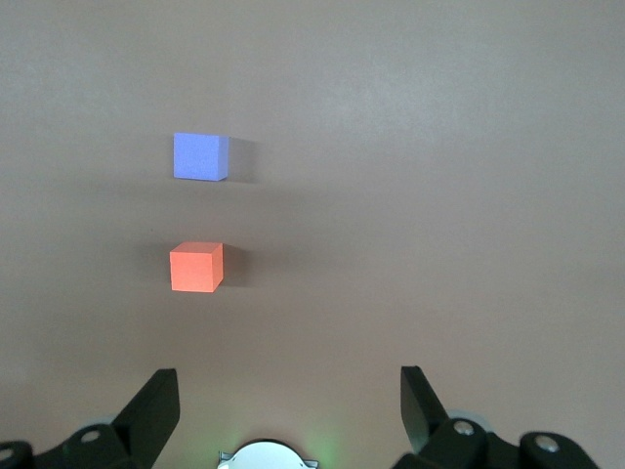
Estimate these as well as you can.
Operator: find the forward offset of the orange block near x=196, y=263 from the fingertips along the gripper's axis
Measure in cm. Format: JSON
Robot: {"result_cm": 37.9}
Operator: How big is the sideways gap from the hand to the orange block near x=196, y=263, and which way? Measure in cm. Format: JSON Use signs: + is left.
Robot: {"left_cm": 15.5}
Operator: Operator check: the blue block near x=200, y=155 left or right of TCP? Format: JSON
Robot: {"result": "left"}
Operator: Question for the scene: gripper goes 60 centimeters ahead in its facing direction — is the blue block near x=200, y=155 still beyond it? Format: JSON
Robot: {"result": false}
